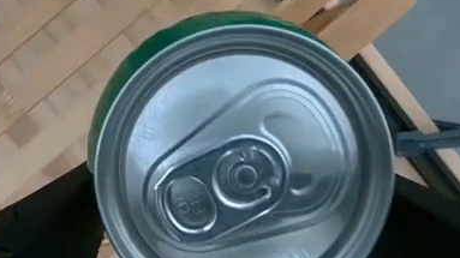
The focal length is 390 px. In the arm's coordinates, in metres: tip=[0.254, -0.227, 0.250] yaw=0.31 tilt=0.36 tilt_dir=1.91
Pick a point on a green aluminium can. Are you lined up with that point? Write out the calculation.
Green aluminium can: pixel (242, 151)
Going straight down, the gripper lands at: (231, 172)
Gap right in the picture ≈ 0.000 m
Gap up in the picture ≈ 0.009 m
Picture right, in the arm's axes = (cos(yaw), sin(yaw)) = (cos(0.31), sin(0.31)) = (0.952, 0.305)
Picture up, in the arm's axes = (-sin(yaw), cos(yaw)) = (-0.305, 0.952)
Move = gap right × picture right + gap up × picture up = 0.000 × (0.952, 0.305) + 0.009 × (-0.305, 0.952) = (-0.003, 0.009) m
Target = tip + move = (0.254, -0.227) + (-0.003, 0.009) = (0.251, -0.218) m
Length of the move = √((-0.003)² + 0.009²) = 0.009 m
Lined up (within 0.02 m)? 0.009 < 0.02, so yes
